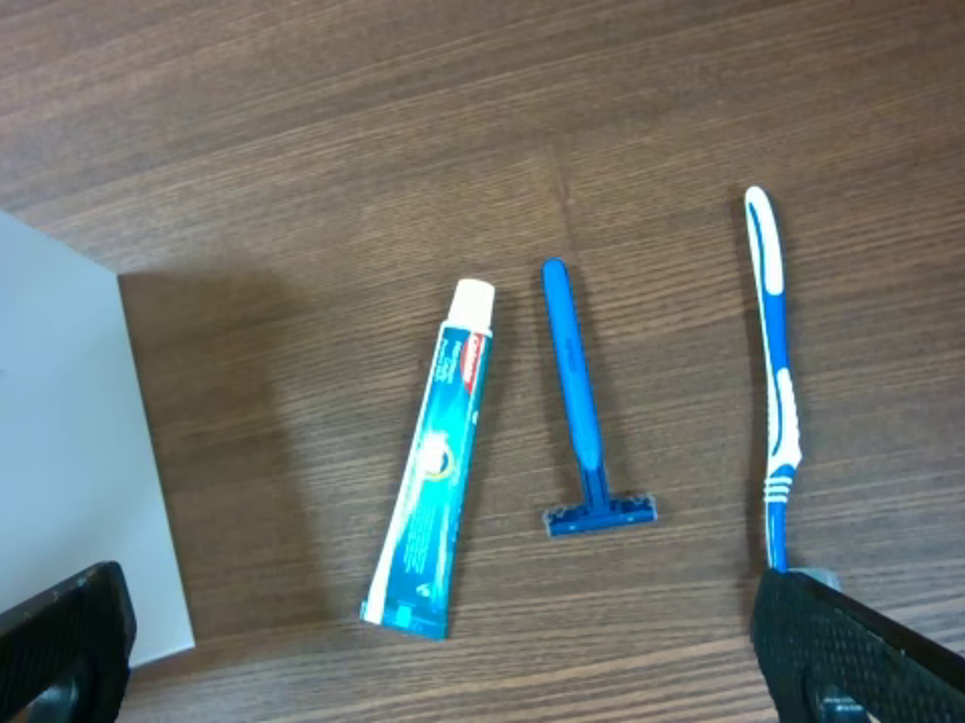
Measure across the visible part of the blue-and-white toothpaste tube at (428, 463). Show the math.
Physical size ≈ 13.7 cm
Edges: (403, 629), (455, 291)
Size in the image = sqrt((455 - 403)^2 + (629 - 291)^2) = 342 px
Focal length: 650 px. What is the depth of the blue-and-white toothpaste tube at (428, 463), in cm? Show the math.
Depth = focal length * physical size / size in the image = 650 * 13.7 / 342 = 26.0 cm
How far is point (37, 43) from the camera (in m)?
0.378
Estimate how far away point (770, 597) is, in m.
0.092
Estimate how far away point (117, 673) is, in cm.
9.0
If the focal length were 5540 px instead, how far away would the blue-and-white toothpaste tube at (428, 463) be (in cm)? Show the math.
Depth = focal length * physical size / size in the image = 5540 * 13.7 / 342 = 221.9 cm
